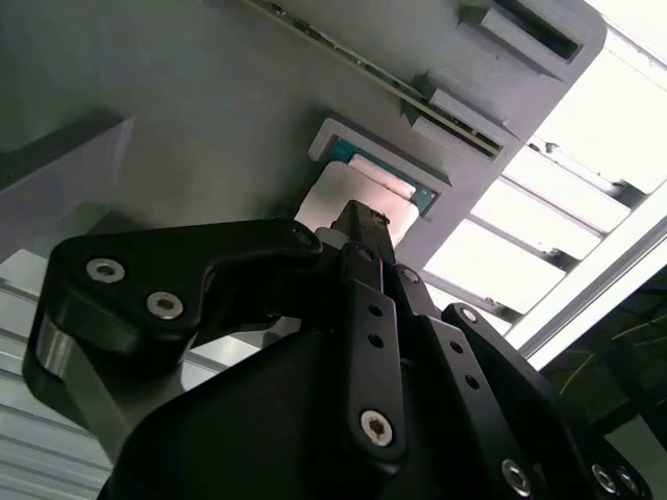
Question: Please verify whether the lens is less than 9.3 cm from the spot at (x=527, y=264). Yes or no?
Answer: No.

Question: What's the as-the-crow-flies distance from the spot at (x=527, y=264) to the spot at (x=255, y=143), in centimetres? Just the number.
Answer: 14.1

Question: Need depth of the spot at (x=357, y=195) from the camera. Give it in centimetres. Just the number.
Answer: 16.3

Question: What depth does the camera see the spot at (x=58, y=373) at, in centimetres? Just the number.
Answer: 7.5

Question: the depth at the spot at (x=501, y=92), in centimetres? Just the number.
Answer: 15.3

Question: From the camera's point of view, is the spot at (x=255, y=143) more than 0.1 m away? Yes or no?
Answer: Yes.

